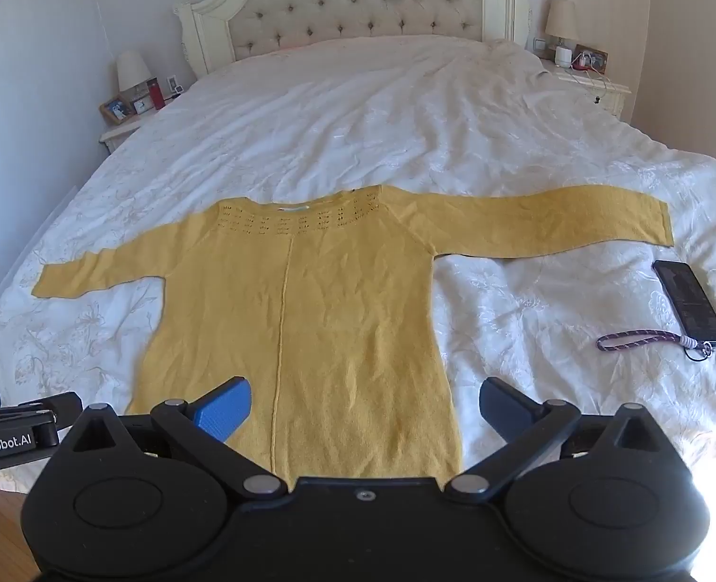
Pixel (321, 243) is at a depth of 53.0 cm.
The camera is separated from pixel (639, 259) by 37.8 cm.
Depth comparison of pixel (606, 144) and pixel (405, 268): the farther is pixel (606, 144).
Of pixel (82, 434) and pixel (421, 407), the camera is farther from pixel (421, 407).
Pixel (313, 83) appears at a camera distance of 103.9 cm.
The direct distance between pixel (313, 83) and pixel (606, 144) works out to 92.0 cm.
